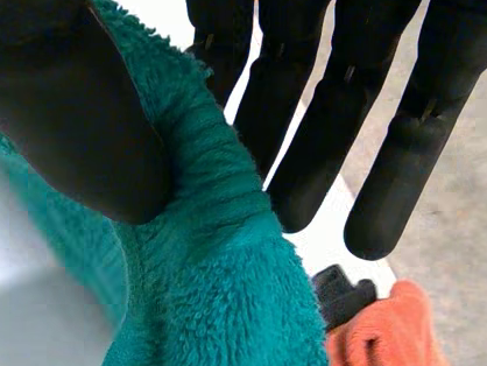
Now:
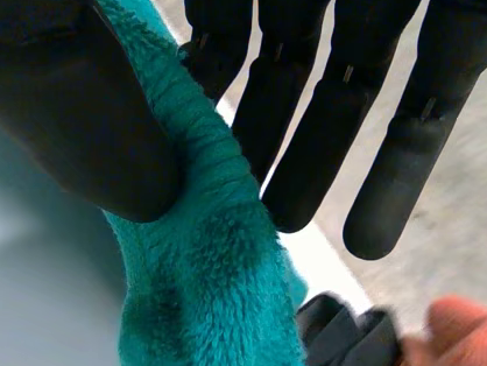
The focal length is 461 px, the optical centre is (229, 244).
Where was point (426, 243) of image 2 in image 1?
[440, 233]
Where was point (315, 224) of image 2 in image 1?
hidden
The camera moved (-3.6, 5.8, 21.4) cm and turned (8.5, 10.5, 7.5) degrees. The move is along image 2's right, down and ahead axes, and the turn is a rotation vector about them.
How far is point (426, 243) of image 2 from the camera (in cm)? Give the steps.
In image 1: (440, 233)
Lens distortion: small
Without the rotation = (440, 233) rotated by (-8.5, -10.5, -7.5) degrees = (347, 280)
Shift in x = 347 − 426 = -79 px
Pixels from centre = 347 − 229 = 118 px
Depth = (focal length × move right − pixels from centre × move ahead) ÷ shift = (461 × (-3.6) − 118 × 21.4) ÷ (-79) = (-1659.6 − 2525.2) ÷ (-79) = -4184.8 ÷ (-79) = 53.0 cm
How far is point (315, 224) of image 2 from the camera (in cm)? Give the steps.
In image 1: hidden, so can't triangulate
Estimated depth ≈ 56.8 cm
